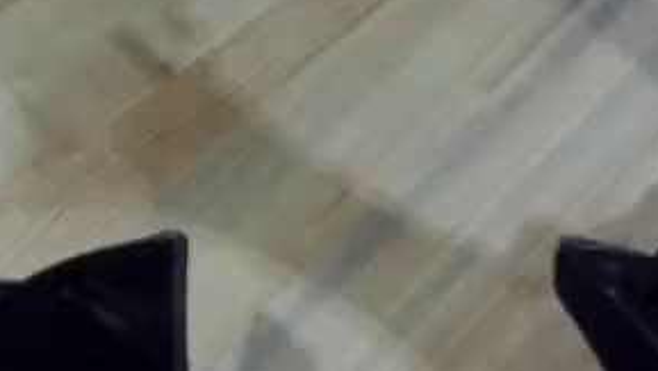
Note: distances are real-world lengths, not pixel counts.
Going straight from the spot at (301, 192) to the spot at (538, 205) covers 166 millimetres.
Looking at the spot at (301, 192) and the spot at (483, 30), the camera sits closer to the spot at (301, 192).
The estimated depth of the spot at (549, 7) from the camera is 623 millimetres.
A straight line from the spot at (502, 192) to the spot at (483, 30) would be 115 millimetres long.
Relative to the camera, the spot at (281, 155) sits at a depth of 505 millimetres.
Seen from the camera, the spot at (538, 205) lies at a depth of 572 millimetres.
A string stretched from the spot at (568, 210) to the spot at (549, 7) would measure 149 millimetres.
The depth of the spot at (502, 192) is 563 millimetres.
